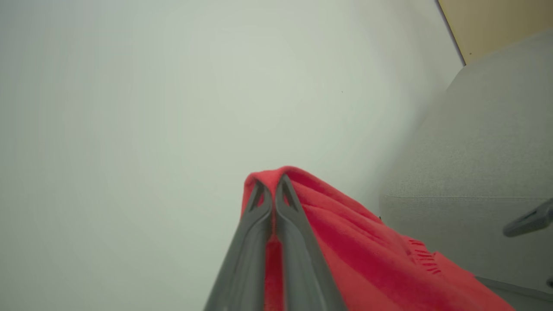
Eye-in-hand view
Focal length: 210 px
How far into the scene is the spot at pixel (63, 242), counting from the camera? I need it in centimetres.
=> 50.2
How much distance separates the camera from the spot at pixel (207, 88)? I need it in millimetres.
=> 680
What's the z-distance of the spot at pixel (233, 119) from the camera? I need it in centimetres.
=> 71.3
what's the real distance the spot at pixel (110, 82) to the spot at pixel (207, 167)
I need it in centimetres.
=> 35.5
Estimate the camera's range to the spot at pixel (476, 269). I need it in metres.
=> 0.475
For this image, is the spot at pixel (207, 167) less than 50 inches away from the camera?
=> Yes.
